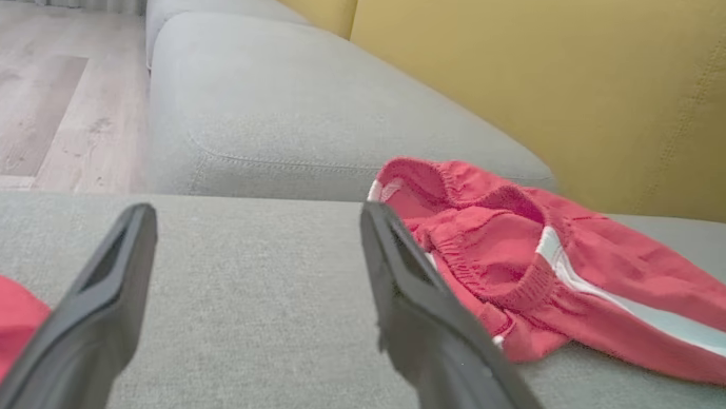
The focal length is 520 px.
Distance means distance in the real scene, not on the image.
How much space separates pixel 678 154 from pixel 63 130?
4.426ft

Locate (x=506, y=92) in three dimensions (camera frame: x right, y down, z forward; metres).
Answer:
(0.255, -0.206, 0.997)

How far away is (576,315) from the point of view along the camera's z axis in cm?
31.5

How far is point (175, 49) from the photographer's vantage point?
1022 mm

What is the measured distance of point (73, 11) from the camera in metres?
2.836

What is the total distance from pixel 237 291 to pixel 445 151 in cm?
49.2

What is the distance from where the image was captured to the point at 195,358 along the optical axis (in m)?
0.236

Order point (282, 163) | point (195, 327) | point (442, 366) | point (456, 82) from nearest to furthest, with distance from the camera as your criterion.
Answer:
point (442, 366)
point (195, 327)
point (282, 163)
point (456, 82)

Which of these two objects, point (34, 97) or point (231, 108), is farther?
point (34, 97)

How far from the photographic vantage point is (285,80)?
827 millimetres

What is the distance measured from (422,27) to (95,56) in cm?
149.7

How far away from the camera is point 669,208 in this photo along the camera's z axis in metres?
0.790

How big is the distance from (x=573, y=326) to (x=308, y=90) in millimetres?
583

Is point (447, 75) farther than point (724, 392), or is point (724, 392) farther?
point (447, 75)

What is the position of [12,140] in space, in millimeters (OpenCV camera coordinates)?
(-899, -162, 1177)

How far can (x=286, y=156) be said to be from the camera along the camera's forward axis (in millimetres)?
620

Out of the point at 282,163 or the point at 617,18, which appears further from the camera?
the point at 617,18

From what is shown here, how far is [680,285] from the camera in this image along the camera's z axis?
33.8 centimetres

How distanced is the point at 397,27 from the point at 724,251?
0.997m

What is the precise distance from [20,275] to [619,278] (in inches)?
13.32

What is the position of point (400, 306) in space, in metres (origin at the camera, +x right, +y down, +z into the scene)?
(0.006, 0.017, 0.090)

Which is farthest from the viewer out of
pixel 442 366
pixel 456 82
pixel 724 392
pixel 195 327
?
pixel 456 82

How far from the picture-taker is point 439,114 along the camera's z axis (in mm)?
880
